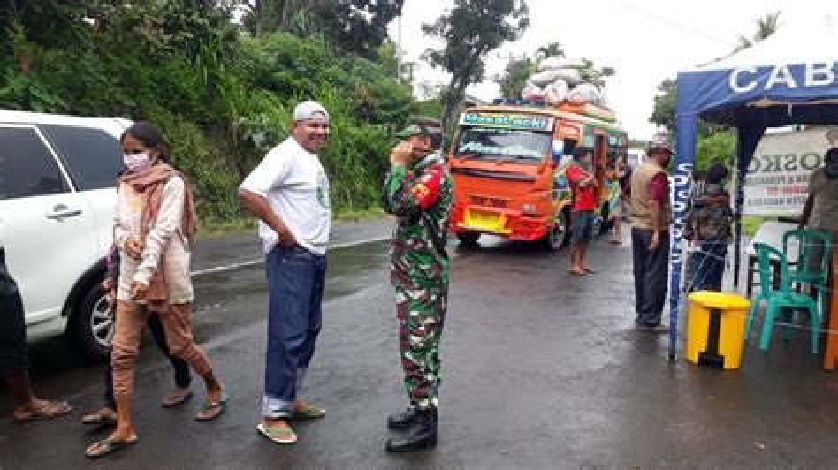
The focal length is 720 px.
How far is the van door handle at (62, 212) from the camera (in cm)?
482.0
